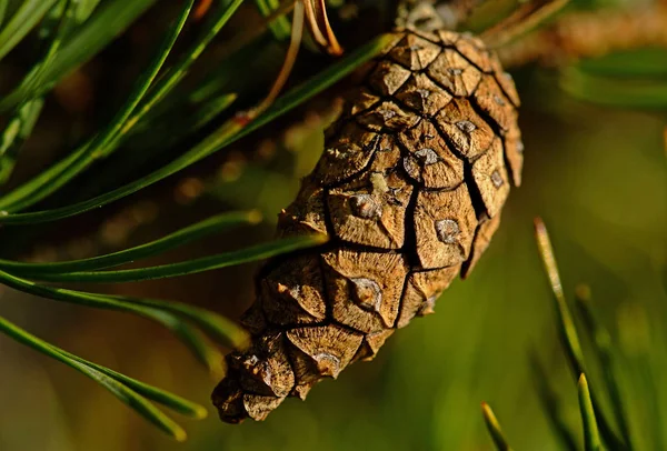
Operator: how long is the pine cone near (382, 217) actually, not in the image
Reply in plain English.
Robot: Maybe 45 millimetres.
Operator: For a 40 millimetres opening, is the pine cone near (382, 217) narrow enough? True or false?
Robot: true
